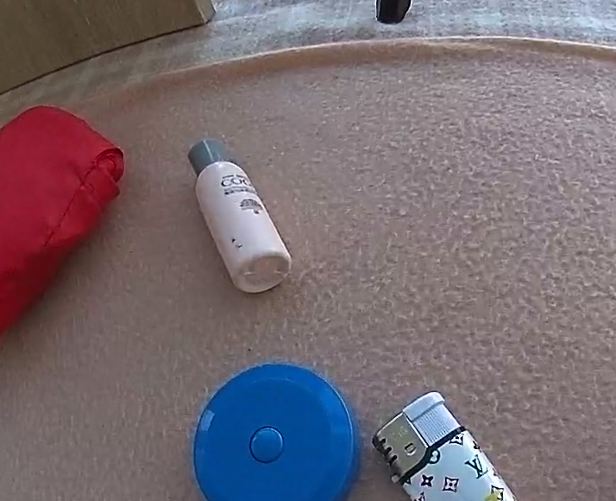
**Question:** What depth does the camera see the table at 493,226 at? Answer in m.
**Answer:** about 0.169 m

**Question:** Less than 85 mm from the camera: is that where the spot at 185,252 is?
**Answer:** no

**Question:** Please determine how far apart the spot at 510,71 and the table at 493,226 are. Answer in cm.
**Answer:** about 8.2 cm

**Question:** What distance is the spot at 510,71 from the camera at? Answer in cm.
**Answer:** about 20.5 cm

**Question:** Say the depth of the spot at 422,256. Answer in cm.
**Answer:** about 17.1 cm

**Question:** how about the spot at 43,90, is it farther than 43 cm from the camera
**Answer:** no

